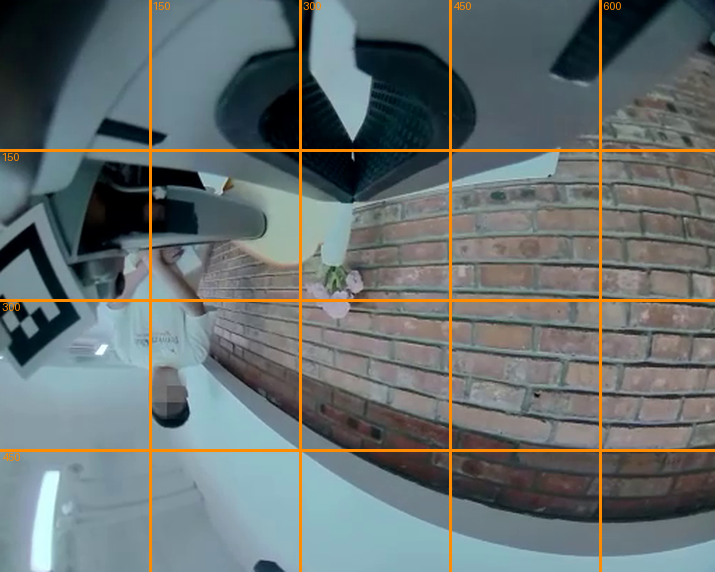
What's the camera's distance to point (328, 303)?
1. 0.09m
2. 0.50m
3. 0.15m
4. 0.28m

2

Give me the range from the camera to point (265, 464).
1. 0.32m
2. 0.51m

2

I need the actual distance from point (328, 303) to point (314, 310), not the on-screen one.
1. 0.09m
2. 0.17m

2

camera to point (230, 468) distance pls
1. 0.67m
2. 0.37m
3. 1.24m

1

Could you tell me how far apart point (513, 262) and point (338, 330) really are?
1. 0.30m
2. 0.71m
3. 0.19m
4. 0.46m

4

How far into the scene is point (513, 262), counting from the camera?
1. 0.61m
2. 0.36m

2

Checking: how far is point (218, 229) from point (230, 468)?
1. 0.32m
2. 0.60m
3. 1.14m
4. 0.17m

3

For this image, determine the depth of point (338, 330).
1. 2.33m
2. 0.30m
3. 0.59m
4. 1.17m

3

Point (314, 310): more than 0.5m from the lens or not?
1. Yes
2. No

1

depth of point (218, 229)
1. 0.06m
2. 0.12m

2

